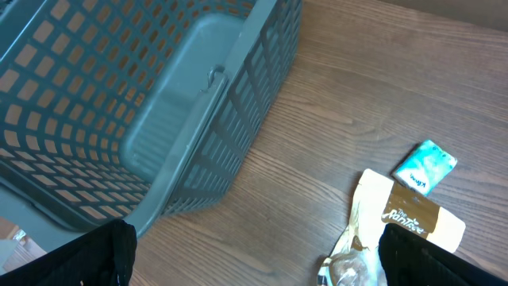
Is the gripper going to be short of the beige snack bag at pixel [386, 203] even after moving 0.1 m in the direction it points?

yes

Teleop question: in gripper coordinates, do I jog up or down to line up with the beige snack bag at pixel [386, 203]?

down

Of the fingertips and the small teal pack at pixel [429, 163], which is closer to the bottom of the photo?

the fingertips

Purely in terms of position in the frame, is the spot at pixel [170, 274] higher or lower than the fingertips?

lower

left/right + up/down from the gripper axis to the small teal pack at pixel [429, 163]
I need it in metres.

0.258 right, 0.120 down

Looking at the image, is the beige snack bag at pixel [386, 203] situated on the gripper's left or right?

right

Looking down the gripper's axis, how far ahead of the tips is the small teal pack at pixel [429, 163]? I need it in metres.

0.256

